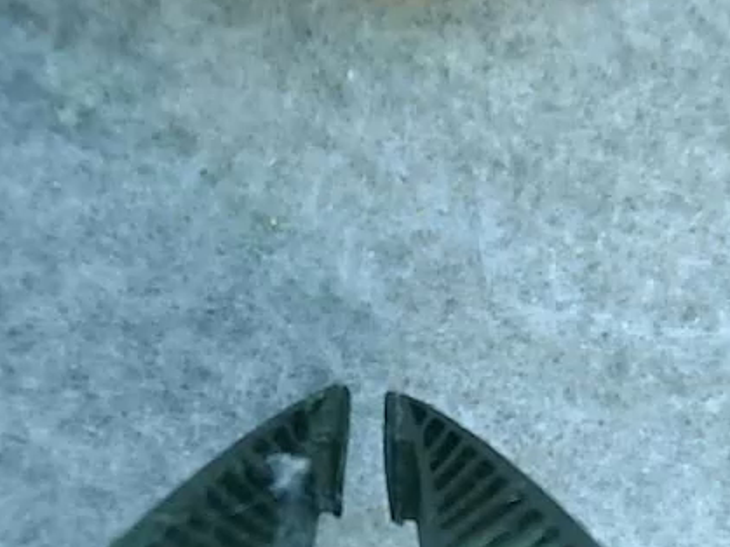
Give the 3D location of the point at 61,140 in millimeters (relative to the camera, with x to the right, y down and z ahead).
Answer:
(-50, -22, 136)

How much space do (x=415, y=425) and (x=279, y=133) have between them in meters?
0.06

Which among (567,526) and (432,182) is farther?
(432,182)

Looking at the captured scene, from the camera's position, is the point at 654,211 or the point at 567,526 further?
the point at 654,211

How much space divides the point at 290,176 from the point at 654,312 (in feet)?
0.23

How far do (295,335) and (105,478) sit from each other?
37 millimetres

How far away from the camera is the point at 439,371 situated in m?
0.13

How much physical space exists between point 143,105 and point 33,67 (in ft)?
0.06

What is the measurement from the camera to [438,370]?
0.13m

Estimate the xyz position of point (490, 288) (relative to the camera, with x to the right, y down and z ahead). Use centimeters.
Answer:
(2.2, 0.3, 13.6)

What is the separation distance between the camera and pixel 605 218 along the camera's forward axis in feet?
0.45

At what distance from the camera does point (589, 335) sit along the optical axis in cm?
13.6

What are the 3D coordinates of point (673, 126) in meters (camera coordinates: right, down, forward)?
(0.056, -0.027, 0.140)

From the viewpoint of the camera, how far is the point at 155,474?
131 millimetres

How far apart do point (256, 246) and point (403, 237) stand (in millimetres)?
25

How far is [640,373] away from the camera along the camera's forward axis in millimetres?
136

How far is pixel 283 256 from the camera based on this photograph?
13.5cm

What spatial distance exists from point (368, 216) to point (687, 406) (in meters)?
0.07

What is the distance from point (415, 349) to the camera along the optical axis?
0.441ft

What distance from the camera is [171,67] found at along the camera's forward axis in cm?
13.7
